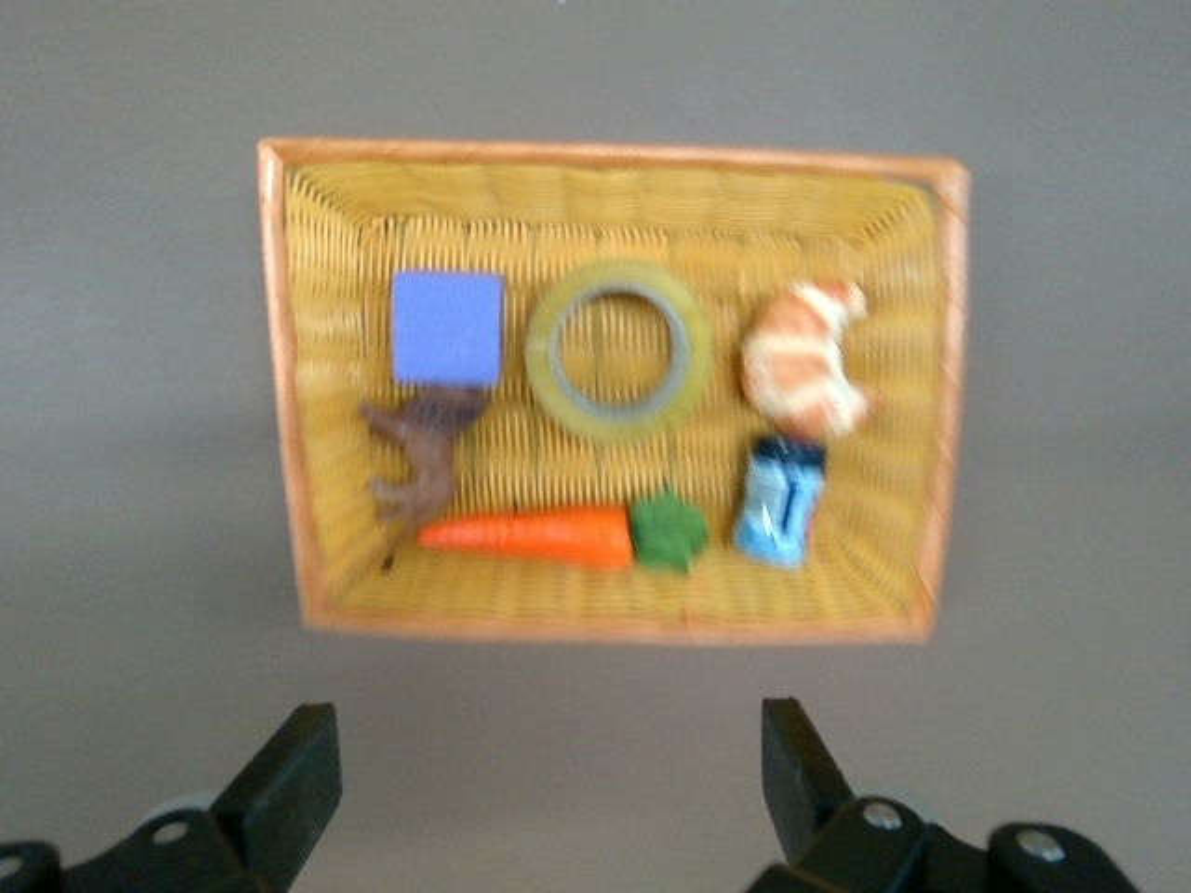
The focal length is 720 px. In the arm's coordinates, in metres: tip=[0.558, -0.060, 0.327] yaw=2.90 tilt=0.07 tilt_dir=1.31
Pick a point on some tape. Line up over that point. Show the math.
Tape: pixel (592, 419)
Spot straight below the gripper: (579, 449)
Error right in the picture ≈ 0.010 m
Error up in the picture ≈ 0.023 m
Picture right, in the arm's axes = (cos(yaw), sin(yaw)) = (cos(2.90), sin(2.90)) = (-0.971, 0.239)
Picture up, in the arm's axes = (-sin(yaw), cos(yaw)) = (-0.239, -0.971)
Move = error right × picture right + error up × picture up = 0.010 × (-0.971, 0.239) + 0.023 × (-0.239, -0.971) = (-0.015, -0.020) m
New position = tip + move = (0.558, -0.060) + (-0.015, -0.020) = (0.543, -0.080) m
Length of the move = √((-0.015)² + (-0.020)²) = 0.025 m
Lined up before moving (within 0.02 m)? 0.025 ≥ 0.02, so no
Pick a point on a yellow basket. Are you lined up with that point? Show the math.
Yellow basket: pixel (741, 222)
Spot straight below the gripper: (579, 449)
Error right in the picture ≈ 0.103 m
Error up in the picture ≈ 0.145 m
Picture right, in the arm's axes = (cos(yaw), sin(yaw)) = (cos(2.90), sin(2.90)) = (-0.971, 0.239)
Picture up, in the arm's axes = (-sin(yaw), cos(yaw)) = (-0.239, -0.971)
Move = error right × picture right + error up × picture up = 0.103 × (-0.971, 0.239) + 0.145 × (-0.239, -0.971) = (-0.135, -0.116) m
New position = tip + move = (0.558, -0.060) + (-0.135, -0.116) = (0.423, -0.176) m
Length of the move = √((-0.135)² + (-0.116)²) = 0.178 m
Lined up (within 0.02 m)? 0.178 ≥ 0.02, so no
